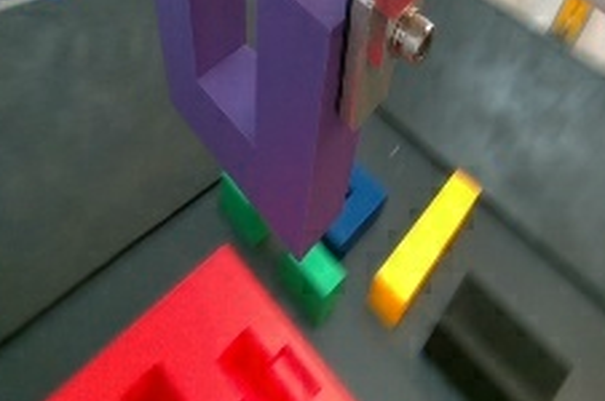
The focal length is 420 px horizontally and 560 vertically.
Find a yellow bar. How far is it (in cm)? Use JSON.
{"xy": [402, 274], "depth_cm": 45.1}
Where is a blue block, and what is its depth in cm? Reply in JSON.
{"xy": [365, 199], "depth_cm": 51.8}
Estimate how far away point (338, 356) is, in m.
0.423
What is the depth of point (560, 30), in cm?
63.0
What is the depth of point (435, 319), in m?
0.470
